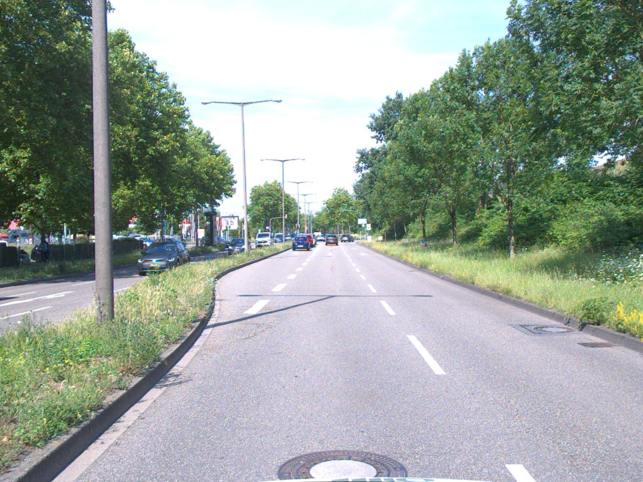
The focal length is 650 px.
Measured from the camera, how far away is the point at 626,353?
8815mm

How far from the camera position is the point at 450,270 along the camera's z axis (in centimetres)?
2468

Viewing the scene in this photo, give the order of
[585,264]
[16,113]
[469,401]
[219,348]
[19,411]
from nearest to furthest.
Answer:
[19,411]
[469,401]
[219,348]
[585,264]
[16,113]

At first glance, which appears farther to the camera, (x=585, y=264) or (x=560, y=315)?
(x=585, y=264)

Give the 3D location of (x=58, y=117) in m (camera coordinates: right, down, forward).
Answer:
(-10.89, -4.89, 27.42)

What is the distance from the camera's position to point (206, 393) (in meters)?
6.40

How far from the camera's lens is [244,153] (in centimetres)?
4300

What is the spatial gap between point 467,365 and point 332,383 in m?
1.89

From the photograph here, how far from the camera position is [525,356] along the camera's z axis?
8393 millimetres

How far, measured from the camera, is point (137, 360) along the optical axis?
21.2ft

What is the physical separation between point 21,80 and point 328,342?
2107 centimetres

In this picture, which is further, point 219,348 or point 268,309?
point 268,309

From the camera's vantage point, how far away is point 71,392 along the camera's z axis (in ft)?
17.3

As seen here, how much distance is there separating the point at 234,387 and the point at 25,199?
4104 centimetres

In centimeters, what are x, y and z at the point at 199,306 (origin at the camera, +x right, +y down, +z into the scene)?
(-227, 116, 1221)

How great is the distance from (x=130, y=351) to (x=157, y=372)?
57 centimetres

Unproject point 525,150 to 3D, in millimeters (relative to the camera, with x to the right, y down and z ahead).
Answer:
(5562, -2347, 17479)

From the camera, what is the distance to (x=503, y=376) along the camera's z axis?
7141 mm

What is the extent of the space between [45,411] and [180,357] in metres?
3.75

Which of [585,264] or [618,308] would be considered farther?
[585,264]

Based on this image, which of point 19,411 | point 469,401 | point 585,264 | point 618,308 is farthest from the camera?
point 585,264

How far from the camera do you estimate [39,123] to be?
1030 inches

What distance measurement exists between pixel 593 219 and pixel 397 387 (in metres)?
23.7
